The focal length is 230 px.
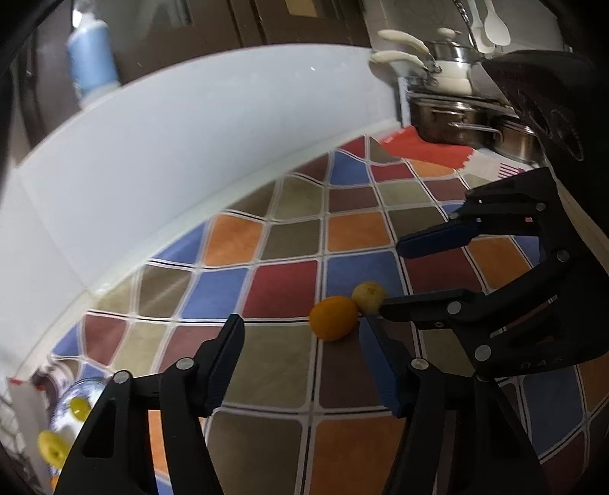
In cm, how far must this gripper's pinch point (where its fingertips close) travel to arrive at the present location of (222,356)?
5.7

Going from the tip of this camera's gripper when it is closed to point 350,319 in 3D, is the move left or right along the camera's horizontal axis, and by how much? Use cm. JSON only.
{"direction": "right", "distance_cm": 3.4}

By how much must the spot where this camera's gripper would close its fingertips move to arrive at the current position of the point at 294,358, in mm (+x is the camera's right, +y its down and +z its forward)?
(-5, 38, 30)

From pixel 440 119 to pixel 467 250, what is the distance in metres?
0.385

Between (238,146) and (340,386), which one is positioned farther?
(238,146)

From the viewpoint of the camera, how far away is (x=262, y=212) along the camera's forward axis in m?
0.298

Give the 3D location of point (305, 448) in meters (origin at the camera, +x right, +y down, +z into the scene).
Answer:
(0.002, 0.116, 0.109)

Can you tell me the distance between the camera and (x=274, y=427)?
0.123m

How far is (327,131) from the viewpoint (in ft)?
1.217

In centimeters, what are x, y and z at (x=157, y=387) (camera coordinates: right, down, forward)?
(-5.3, 4.7, 6.4)

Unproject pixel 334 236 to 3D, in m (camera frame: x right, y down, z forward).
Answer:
(0.036, -0.025, 0.257)

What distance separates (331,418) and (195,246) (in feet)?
0.752

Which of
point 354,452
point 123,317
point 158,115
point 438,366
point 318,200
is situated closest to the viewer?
point 354,452

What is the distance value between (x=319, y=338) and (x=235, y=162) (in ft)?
0.817

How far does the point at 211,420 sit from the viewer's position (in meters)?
0.130

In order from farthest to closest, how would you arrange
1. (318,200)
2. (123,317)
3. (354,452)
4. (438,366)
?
(318,200)
(123,317)
(438,366)
(354,452)

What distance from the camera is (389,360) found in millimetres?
78

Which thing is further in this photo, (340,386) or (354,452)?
(340,386)

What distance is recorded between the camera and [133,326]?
0.216m

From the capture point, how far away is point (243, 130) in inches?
10.81

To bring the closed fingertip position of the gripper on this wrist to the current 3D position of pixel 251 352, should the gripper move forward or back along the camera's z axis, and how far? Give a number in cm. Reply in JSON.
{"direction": "forward", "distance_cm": 4.0}

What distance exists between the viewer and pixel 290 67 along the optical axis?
10.57 inches

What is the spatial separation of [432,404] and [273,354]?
13.2 centimetres

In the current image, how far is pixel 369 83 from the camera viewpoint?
15.17 inches

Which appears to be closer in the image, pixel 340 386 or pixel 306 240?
pixel 340 386

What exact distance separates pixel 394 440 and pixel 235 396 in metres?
0.113

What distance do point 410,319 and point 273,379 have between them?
0.102 m
